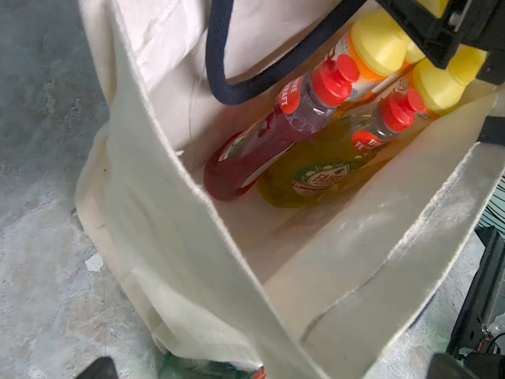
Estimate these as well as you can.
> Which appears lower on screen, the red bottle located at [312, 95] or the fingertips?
The fingertips.
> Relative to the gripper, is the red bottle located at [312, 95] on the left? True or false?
False.
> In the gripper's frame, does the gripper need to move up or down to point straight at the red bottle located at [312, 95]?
up
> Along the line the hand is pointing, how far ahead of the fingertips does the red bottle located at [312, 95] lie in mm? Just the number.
175
